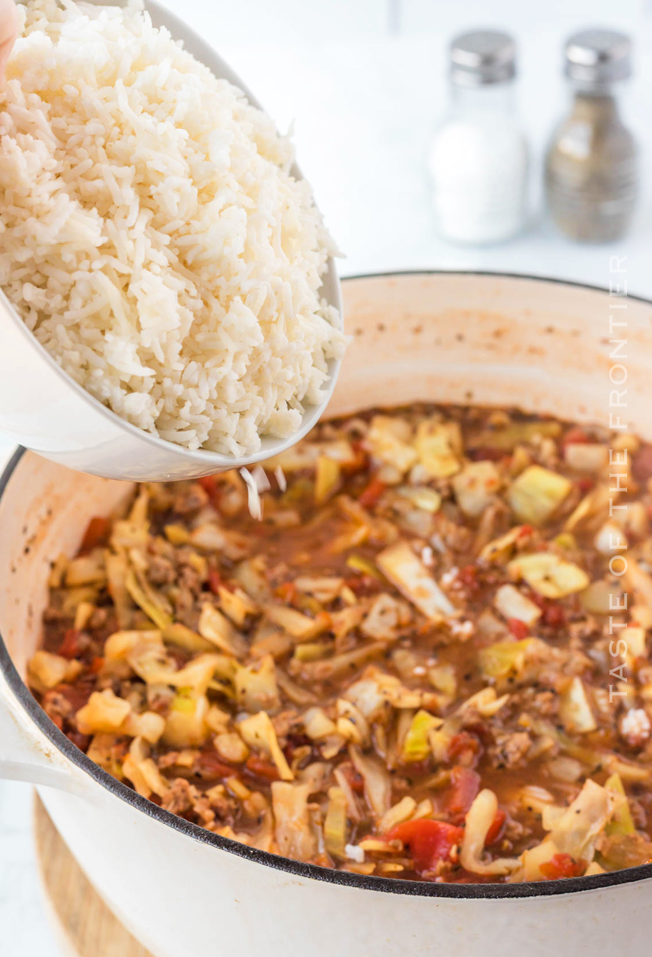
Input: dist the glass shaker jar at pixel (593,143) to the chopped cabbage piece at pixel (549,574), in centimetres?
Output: 24.0 centimetres
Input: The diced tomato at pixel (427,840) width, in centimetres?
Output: 1.7 centimetres
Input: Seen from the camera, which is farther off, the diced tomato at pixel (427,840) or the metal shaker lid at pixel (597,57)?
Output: The metal shaker lid
